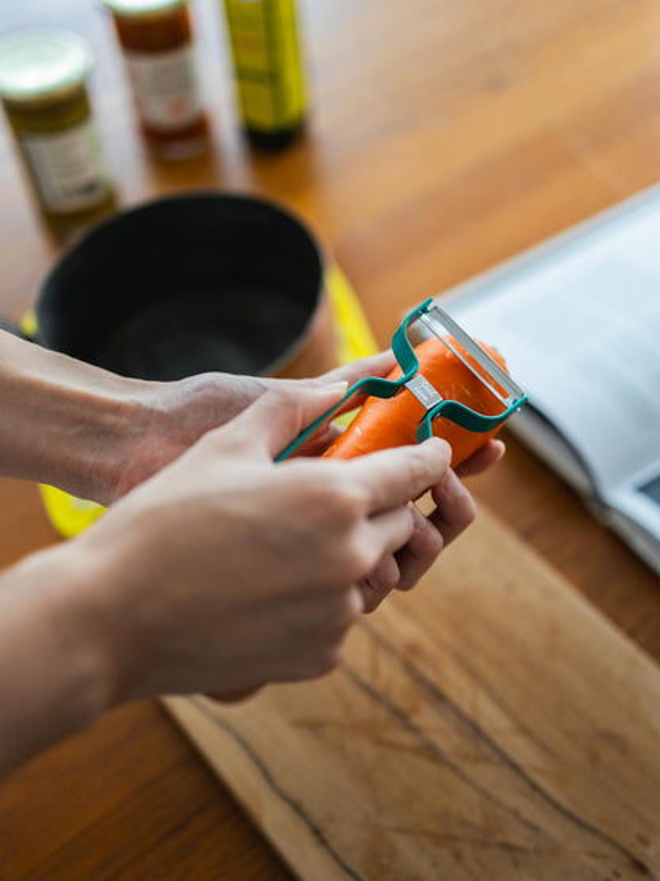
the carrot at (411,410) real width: 43 millimetres.
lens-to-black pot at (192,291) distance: 692 millimetres.
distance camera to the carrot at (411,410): 480 millimetres.
